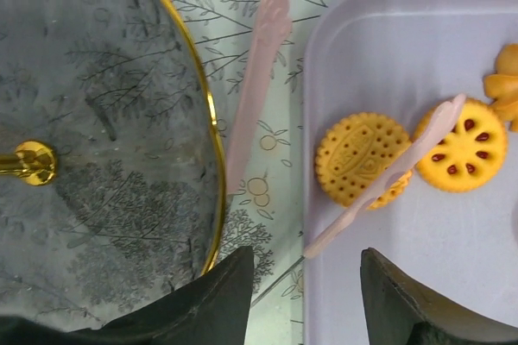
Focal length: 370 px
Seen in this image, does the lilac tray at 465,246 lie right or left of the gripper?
right
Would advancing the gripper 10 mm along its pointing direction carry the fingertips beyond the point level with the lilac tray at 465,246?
nope
